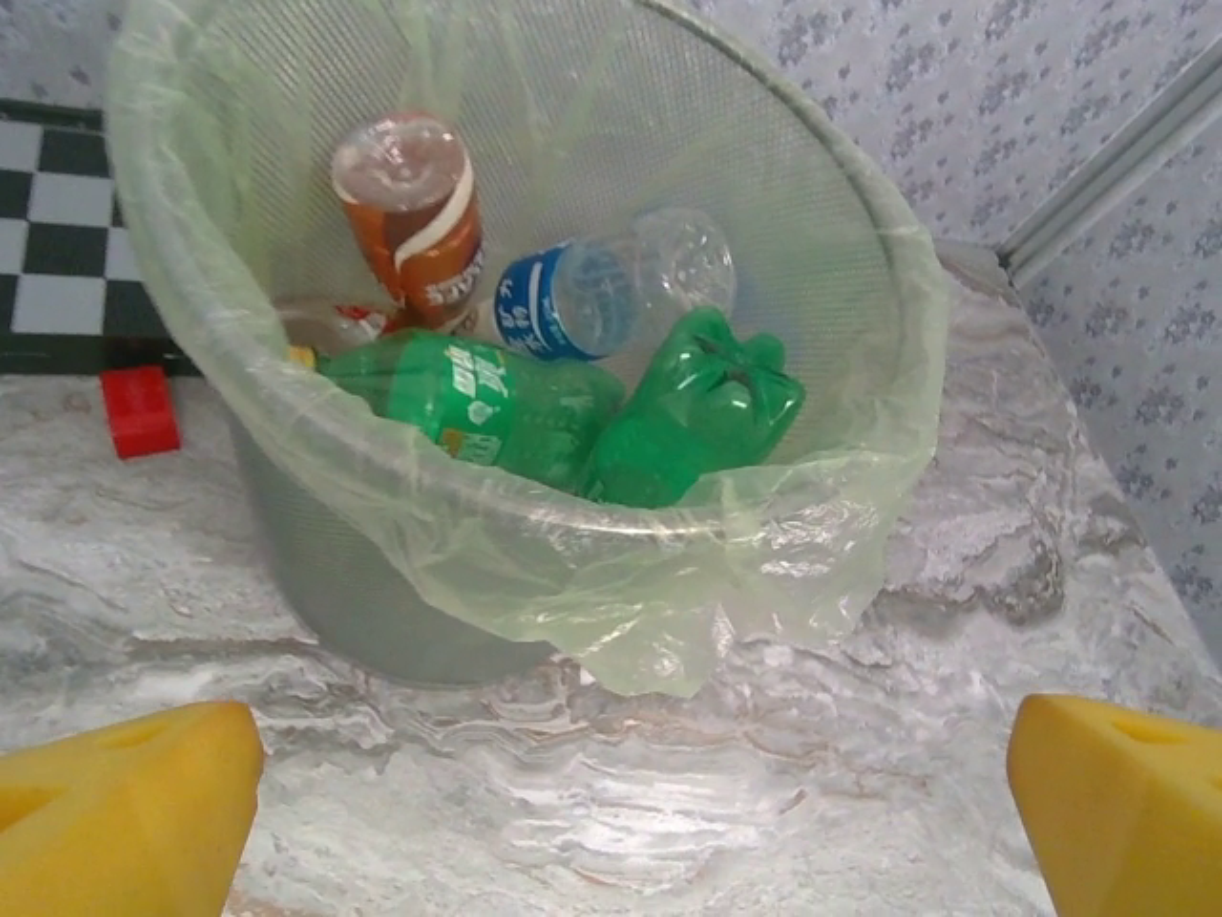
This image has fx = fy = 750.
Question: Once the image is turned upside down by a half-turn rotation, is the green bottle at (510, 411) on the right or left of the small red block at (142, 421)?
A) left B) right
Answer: A

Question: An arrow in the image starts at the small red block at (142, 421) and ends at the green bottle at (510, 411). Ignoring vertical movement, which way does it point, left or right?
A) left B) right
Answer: B

